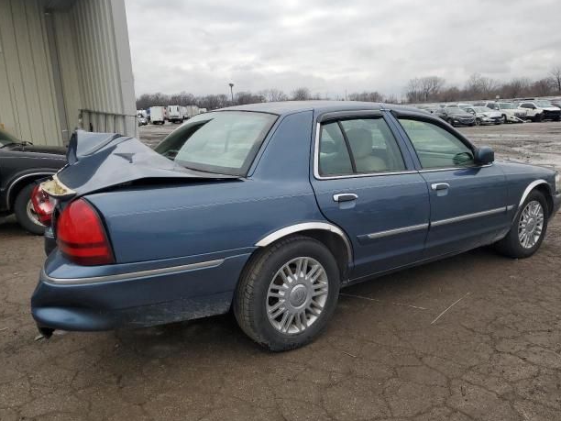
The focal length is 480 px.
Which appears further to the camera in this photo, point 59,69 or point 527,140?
point 527,140

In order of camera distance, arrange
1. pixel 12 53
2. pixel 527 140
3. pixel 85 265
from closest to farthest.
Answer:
pixel 85 265 → pixel 12 53 → pixel 527 140

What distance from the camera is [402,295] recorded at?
3943mm

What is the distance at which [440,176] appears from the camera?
149 inches

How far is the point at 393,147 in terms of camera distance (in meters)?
3.64

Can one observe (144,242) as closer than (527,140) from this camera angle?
Yes

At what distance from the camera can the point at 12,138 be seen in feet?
22.8

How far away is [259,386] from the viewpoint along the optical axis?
2.70m

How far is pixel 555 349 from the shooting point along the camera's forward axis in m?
3.05

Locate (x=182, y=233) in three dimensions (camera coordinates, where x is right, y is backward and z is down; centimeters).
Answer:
(-51, -252, 12)

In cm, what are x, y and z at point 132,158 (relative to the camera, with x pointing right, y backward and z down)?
(-91, -295, -32)

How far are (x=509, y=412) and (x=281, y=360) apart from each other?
1.28 m

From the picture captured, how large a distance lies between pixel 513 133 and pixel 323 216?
2562 cm

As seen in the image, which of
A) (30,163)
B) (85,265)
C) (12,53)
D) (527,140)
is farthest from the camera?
(527,140)

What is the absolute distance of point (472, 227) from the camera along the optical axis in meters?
4.07

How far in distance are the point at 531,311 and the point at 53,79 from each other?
1054cm

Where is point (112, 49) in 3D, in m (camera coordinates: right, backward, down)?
(-2.88, -8.18, -2.76)

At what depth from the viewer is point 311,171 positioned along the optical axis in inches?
122

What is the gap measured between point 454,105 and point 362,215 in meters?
38.3

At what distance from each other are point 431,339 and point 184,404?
5.48ft

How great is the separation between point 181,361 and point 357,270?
1.34 m

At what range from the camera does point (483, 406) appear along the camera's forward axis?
2495 millimetres
